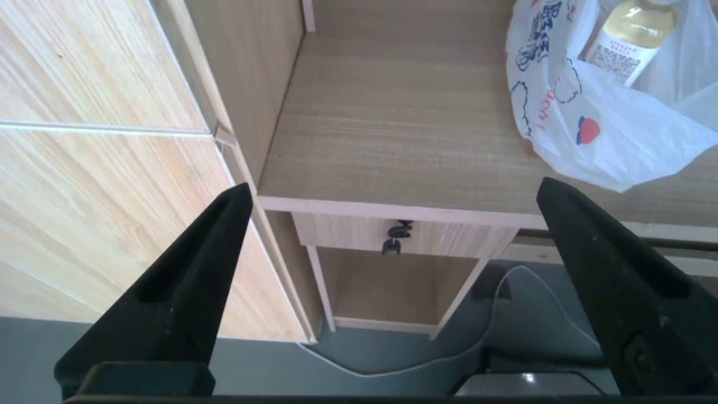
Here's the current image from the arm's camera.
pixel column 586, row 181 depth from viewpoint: 0.435 metres
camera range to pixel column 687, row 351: 0.071 metres
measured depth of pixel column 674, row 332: 0.073 metres
